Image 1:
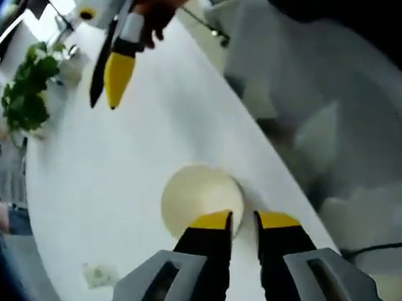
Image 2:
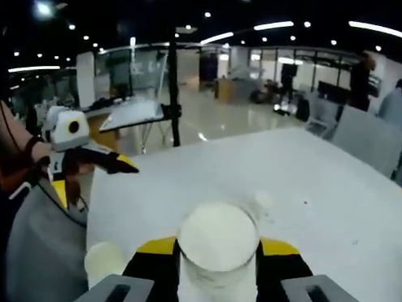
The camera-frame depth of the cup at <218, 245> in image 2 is 4 inches.
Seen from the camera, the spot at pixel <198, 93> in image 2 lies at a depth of 257 inches.
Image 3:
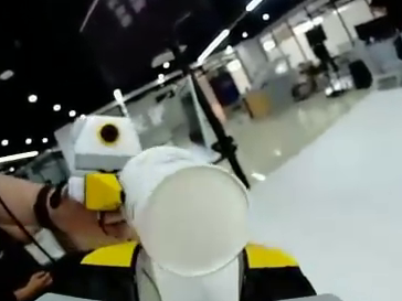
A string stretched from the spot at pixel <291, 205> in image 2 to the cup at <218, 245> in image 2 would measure 16 inches.
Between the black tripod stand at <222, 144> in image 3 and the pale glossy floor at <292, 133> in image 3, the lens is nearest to the black tripod stand.
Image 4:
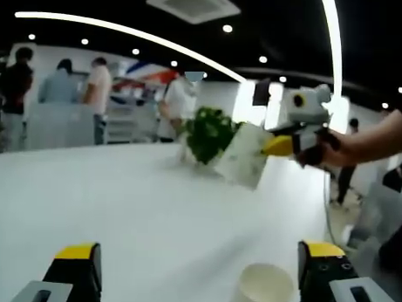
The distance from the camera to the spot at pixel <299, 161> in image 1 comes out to 9 inches.
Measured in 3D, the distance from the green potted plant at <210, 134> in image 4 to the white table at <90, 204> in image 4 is 21 inches.
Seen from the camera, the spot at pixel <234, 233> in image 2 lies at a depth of 4 inches.
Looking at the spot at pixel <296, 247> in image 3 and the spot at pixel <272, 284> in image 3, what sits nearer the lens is the spot at pixel <272, 284> in image 3.
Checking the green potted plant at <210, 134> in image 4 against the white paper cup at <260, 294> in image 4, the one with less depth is the white paper cup.
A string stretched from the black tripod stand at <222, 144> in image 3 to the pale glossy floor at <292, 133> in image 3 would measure 131 inches.
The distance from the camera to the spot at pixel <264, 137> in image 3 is 172 inches.
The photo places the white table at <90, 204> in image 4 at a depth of 17 inches.
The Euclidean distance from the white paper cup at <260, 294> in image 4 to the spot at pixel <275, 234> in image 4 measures 14 inches.
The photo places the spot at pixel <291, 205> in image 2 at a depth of 17 inches.
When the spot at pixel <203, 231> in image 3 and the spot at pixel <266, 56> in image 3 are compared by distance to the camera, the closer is the spot at pixel <203, 231> in image 3.
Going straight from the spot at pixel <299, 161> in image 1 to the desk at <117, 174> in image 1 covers 13 inches.
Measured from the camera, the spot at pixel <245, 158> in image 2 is 26 inches away.
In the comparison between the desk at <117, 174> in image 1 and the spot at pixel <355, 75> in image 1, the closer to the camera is the spot at pixel <355, 75> in image 1.
